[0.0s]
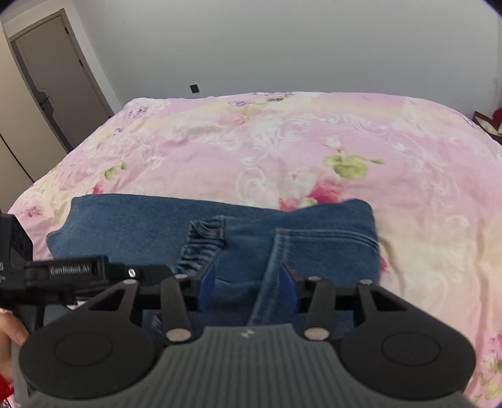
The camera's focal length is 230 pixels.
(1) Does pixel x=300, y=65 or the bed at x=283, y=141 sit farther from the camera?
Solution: Pixel x=300, y=65
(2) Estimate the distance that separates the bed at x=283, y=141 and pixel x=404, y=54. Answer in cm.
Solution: 140.6 cm
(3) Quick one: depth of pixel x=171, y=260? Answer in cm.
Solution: 31.9 cm
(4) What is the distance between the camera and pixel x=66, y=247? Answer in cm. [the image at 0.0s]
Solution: 38.0 cm
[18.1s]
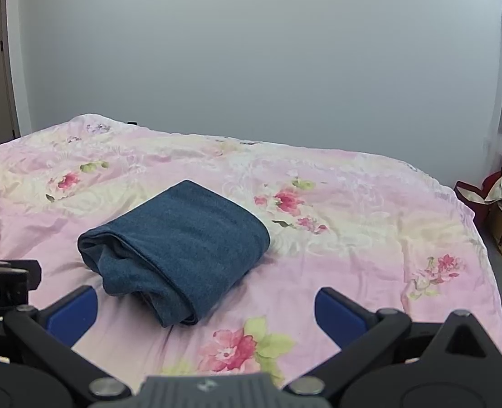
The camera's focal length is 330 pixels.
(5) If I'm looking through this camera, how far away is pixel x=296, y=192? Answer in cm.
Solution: 76.7 cm
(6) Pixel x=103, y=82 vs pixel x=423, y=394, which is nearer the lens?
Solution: Pixel x=423, y=394
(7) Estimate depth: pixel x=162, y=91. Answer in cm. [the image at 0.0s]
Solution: 216.9 cm
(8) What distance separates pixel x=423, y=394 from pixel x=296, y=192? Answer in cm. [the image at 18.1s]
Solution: 72.2 cm
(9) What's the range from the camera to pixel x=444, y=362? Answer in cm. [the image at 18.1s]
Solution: 6.1 cm
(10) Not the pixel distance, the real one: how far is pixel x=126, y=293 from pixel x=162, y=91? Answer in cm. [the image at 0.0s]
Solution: 262.2 cm
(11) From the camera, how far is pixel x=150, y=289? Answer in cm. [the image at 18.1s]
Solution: 40.1 cm
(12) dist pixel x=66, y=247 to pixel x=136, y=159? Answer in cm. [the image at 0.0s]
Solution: 28.4 cm
